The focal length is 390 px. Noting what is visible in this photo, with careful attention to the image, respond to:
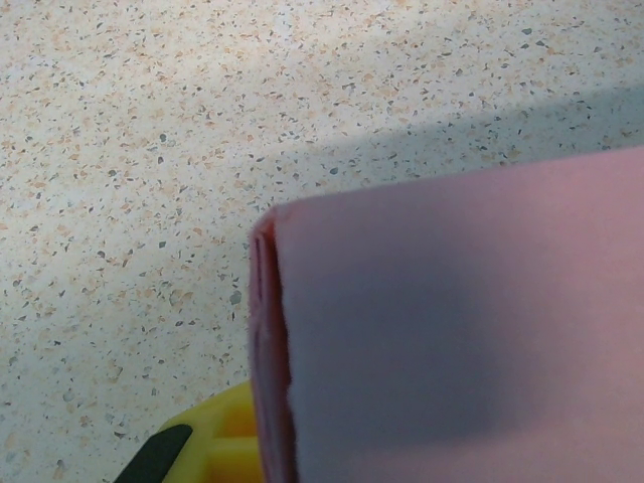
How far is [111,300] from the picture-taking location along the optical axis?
14.8 cm

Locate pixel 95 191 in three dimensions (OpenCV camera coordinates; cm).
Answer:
(-9.8, -2.1, 16.8)

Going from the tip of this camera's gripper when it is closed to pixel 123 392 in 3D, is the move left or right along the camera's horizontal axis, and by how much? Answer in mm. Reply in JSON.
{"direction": "left", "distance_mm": 70}

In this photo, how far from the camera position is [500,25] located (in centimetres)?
17.7

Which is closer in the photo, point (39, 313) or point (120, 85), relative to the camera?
point (39, 313)

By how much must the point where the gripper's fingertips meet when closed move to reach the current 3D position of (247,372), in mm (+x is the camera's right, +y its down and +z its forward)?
(-27, 10, 40)

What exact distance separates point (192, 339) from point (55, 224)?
8.2cm

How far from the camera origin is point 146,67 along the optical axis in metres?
0.19

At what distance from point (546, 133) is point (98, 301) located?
7.35 inches

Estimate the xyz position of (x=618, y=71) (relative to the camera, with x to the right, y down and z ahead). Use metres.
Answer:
(0.123, -0.070, 0.160)

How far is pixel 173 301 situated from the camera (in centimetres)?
14.5

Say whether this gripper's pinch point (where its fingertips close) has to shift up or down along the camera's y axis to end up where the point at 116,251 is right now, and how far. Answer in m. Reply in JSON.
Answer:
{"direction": "up", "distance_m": 0.030}

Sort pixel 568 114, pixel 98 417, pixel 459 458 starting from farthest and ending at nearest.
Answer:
pixel 568 114, pixel 98 417, pixel 459 458

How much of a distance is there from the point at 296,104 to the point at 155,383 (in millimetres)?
125

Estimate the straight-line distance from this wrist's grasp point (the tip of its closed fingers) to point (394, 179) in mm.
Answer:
88

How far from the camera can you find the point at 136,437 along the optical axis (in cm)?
12.9

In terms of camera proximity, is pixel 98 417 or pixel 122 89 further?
pixel 122 89

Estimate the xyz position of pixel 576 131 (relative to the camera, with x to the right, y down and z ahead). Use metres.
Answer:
(0.100, -0.043, 0.153)

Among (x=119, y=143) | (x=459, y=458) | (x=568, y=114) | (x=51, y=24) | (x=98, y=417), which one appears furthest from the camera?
(x=51, y=24)

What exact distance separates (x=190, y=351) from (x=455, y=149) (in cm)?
12.6

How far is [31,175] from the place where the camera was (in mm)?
175

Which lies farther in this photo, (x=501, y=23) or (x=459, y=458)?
(x=501, y=23)

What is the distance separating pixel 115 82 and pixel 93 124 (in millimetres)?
26

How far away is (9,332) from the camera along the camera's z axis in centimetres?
14.8

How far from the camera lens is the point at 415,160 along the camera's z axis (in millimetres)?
156

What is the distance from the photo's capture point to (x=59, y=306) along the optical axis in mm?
150

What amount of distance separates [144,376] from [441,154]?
138 millimetres
